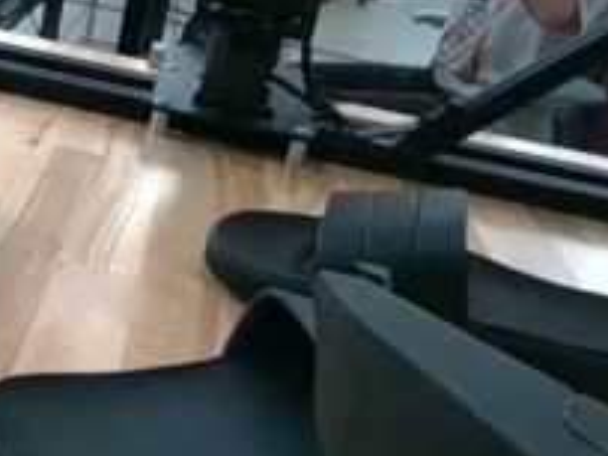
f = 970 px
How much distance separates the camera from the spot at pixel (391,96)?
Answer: 0.847 meters
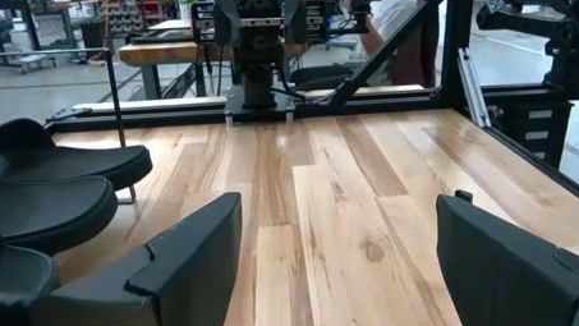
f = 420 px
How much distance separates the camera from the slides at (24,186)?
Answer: 0.390 meters
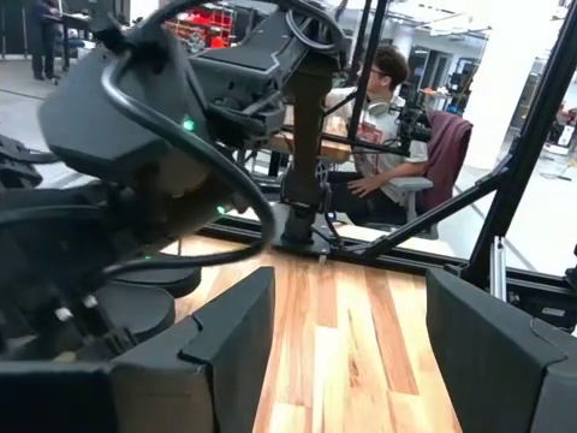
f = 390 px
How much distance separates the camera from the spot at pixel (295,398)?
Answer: 0.441 meters
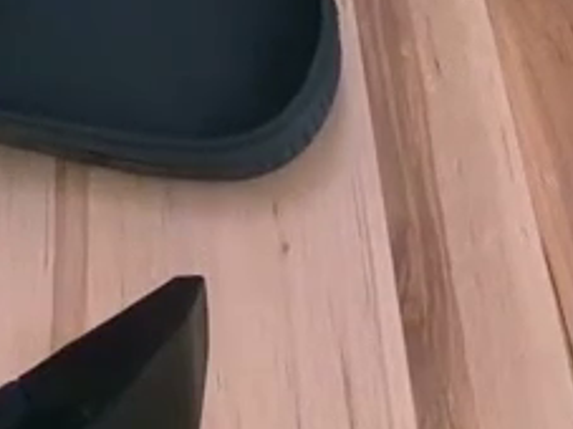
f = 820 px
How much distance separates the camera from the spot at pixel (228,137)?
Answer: 0.236 meters
